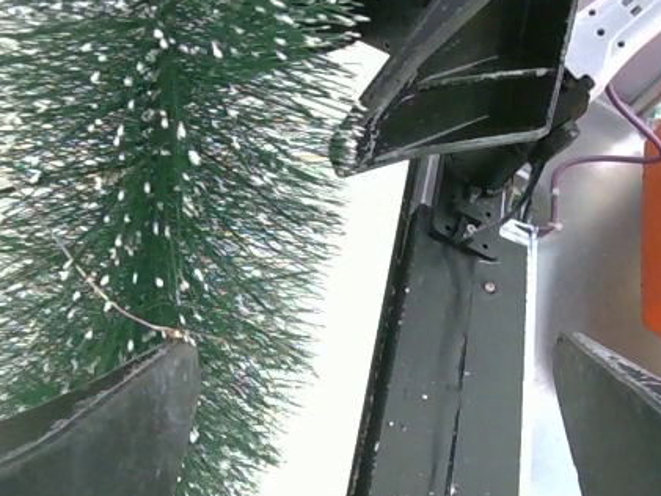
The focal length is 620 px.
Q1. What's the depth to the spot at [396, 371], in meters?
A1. roughly 0.455 meters

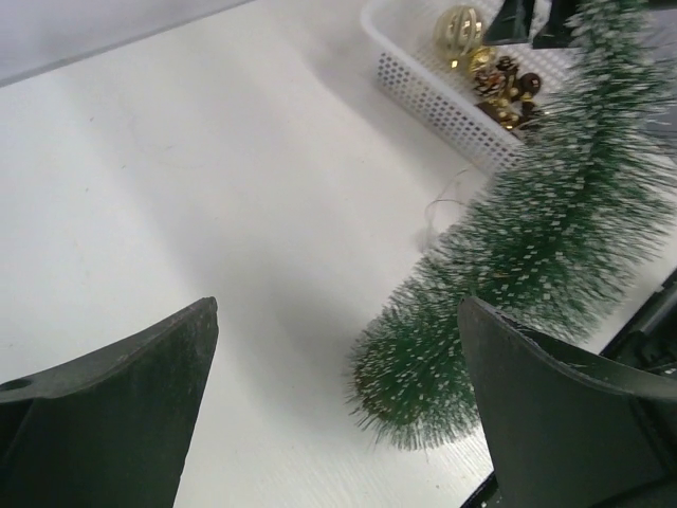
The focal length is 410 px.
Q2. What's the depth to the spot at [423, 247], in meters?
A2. roughly 0.522 meters

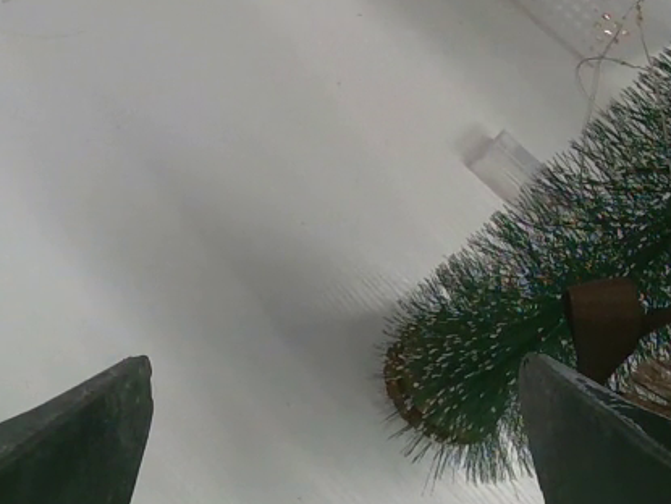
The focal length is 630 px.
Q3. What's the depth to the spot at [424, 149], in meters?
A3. roughly 0.482 meters

